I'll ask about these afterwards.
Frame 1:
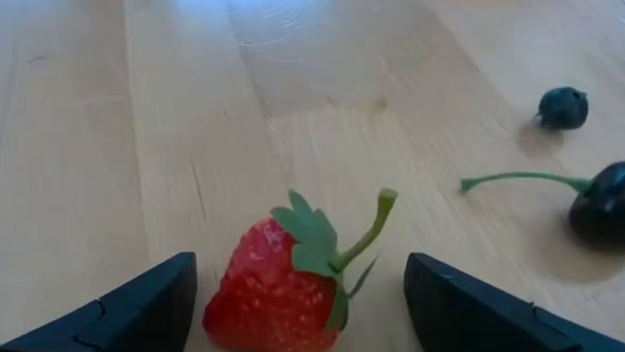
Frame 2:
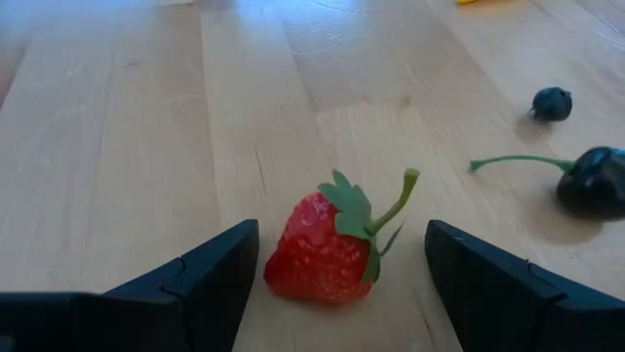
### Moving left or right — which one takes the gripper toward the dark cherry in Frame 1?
Right

